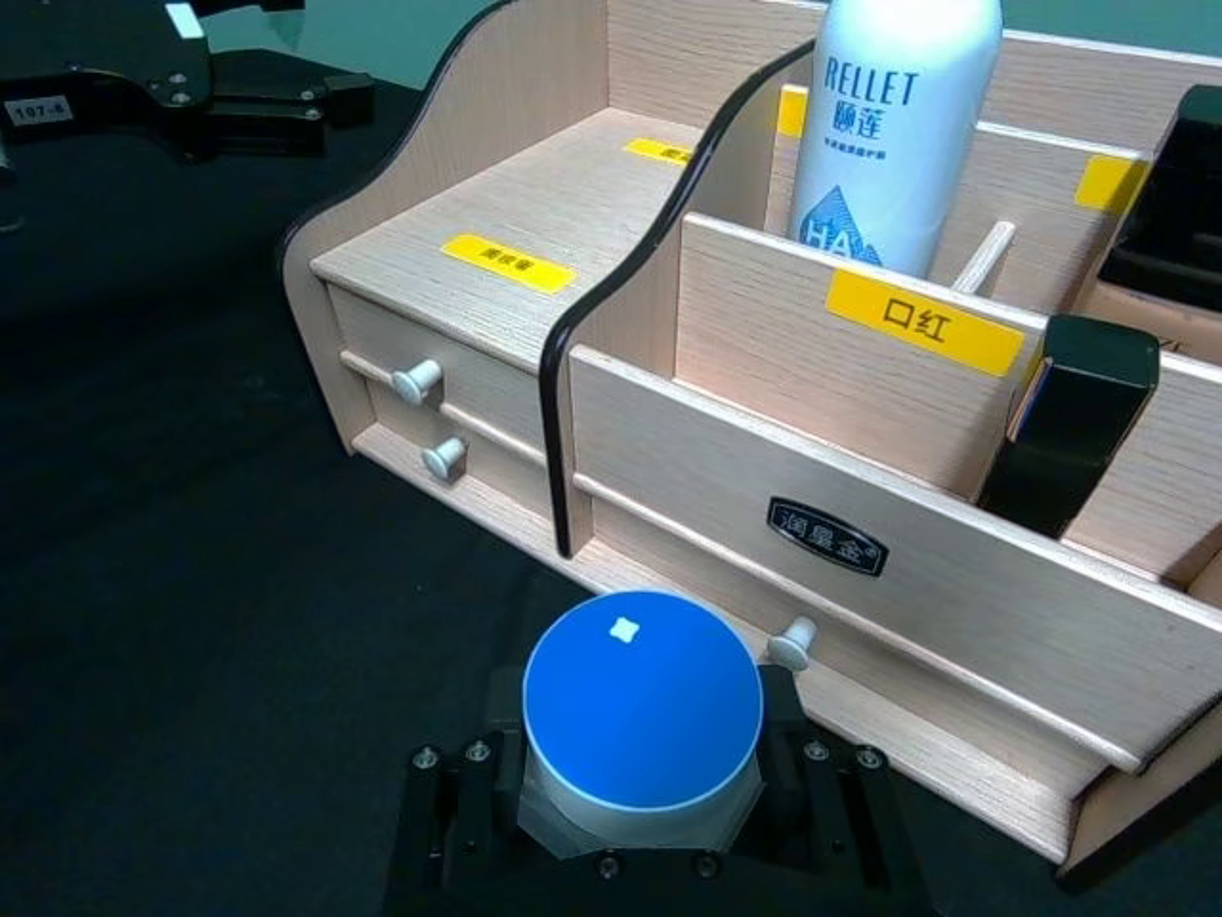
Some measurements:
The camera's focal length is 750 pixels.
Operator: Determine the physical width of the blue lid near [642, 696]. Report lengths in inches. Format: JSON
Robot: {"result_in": 1.8}
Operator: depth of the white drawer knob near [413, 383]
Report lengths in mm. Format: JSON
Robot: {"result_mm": 240}
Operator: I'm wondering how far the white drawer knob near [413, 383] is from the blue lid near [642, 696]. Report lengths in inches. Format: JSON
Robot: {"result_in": 5.3}
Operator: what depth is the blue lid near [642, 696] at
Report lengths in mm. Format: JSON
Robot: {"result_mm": 147}
